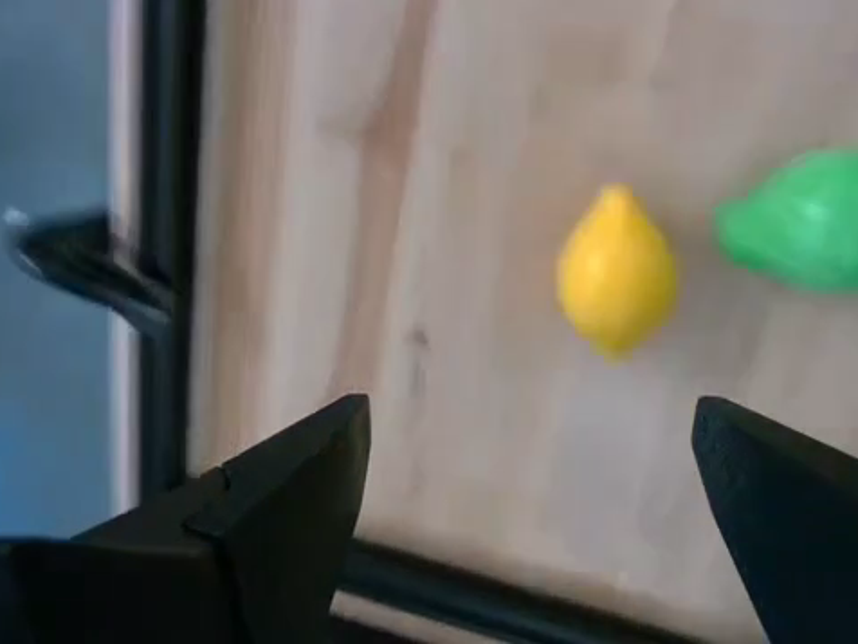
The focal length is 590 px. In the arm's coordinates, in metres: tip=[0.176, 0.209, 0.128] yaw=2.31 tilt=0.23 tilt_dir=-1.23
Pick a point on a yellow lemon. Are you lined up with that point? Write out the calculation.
Yellow lemon: pixel (615, 273)
Going straight down, the gripper lands at: (584, 301)
Error right in the picture: about 0.011 m
Error up in the picture: about 0.010 m
Picture right, in the arm's axes = (cos(yaw), sin(yaw)) = (cos(2.31), sin(2.31)) = (-0.674, 0.739)
Picture up, in the arm's axes = (-sin(yaw), cos(yaw)) = (-0.739, -0.674)
Move = error right * picture right + error up * picture up = 0.011 * (-0.674, 0.739) + 0.010 * (-0.739, -0.674) = (-0.015, 0.001) m
Goal = tip + move = (0.176, 0.209) + (-0.015, 0.001) = (0.161, 0.210) m
Distance to move = sqrt((-0.015)^2 + 0.001^2) = 0.015 m
Lined up (within 0.02 m)? 0.015 < 0.02, so yes
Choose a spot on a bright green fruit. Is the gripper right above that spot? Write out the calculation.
Bright green fruit: pixel (813, 219)
Going straight down, the gripper lands at: (584, 301)
Error right in the picture: about 0.071 m
Error up in the picture: about 0.032 m
Picture right, in the arm's axes = (cos(yaw), sin(yaw)) = (cos(2.31), sin(2.31)) = (-0.674, 0.739)
Picture up, in the arm's axes = (-sin(yaw), cos(yaw)) = (-0.739, -0.674)
Move = error right * picture right + error up * picture up = 0.071 * (-0.674, 0.739) + 0.032 * (-0.739, -0.674) = (-0.072, 0.031) m
Goal = tip + move = (0.176, 0.209) + (-0.072, 0.031) = (0.104, 0.240) m
Distance to move = sqrt((-0.072)^2 + 0.031^2) = 0.078 m
Lined up (within 0.02 m)? 0.078 >= 0.02, so no
